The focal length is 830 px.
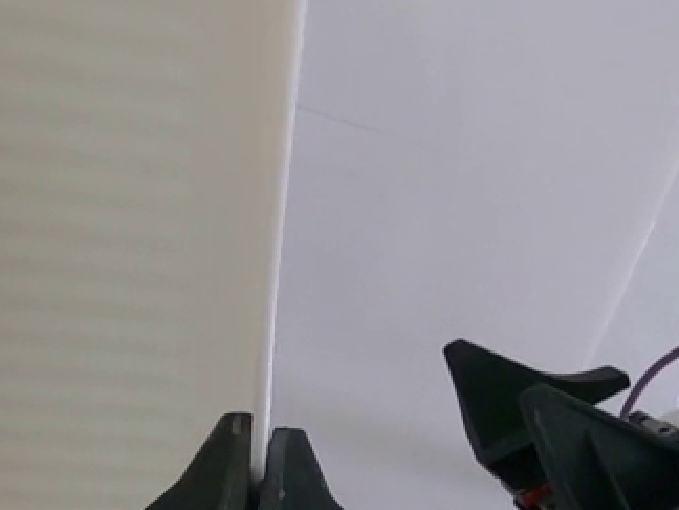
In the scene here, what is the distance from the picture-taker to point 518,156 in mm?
691

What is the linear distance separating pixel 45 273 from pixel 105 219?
20 mm

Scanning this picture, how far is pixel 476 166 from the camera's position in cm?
69.1

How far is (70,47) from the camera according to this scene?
0.617 ft

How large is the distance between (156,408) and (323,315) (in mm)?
538

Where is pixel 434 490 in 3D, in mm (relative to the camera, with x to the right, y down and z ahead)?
(104, 257, 887)

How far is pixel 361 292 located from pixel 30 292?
54.8 cm

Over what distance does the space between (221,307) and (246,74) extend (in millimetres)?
55

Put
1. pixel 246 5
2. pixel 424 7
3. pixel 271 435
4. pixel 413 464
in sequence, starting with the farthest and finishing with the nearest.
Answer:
pixel 413 464
pixel 424 7
pixel 246 5
pixel 271 435

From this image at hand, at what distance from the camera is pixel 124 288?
0.20 metres

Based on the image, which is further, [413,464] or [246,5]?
[413,464]

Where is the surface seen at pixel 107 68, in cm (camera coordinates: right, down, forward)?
(-5.3, -4.2, 19.0)

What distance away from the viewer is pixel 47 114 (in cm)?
19.1

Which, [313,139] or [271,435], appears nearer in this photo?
[271,435]

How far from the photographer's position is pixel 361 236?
2.315ft

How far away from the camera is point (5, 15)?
184 mm

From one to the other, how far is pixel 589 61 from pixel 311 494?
61.6 centimetres

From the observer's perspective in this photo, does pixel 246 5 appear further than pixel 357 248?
No

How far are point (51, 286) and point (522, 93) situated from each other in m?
0.53

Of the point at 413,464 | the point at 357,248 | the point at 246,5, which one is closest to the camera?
the point at 246,5

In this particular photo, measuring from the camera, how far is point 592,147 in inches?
27.58

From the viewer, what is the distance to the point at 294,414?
799 millimetres

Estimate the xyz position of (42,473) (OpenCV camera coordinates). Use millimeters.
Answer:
(-78, 57, 208)
